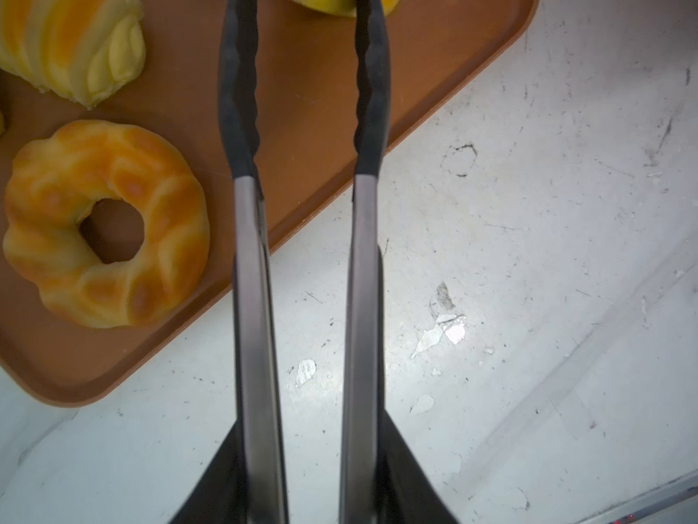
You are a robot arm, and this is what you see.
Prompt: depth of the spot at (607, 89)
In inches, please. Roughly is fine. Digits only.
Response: 9

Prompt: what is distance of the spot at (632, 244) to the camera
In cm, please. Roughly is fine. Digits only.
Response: 23

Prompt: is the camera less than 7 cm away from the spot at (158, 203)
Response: no

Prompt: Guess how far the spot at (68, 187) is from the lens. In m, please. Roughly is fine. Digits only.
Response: 0.13

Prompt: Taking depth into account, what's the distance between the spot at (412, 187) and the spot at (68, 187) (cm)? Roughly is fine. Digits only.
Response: 19

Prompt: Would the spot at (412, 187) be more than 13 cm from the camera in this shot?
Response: yes

